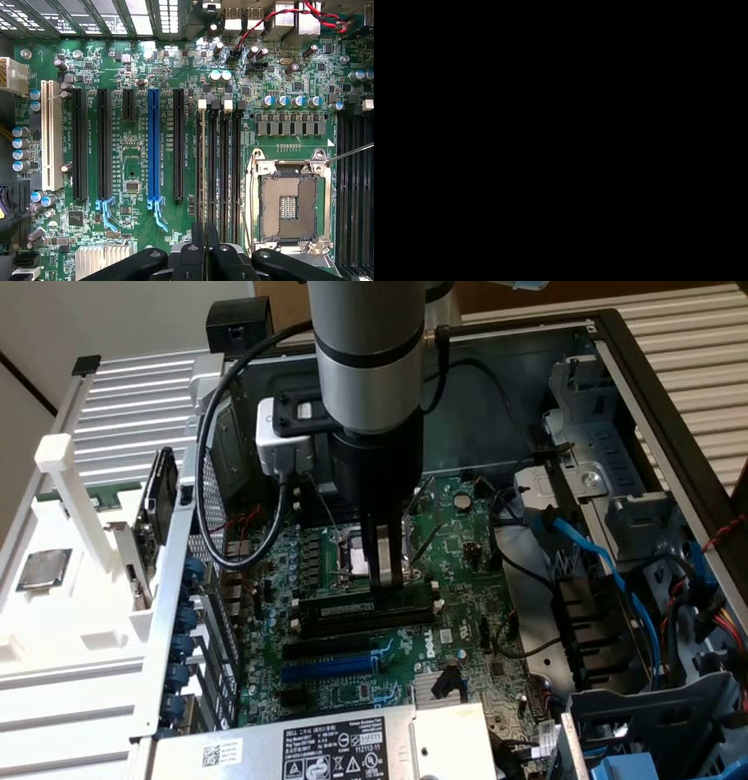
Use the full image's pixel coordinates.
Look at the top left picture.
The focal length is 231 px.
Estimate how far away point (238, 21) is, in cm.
18.2
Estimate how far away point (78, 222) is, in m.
0.20
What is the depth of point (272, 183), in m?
0.20
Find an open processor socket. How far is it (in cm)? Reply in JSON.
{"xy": [291, 202], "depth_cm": 20.1}
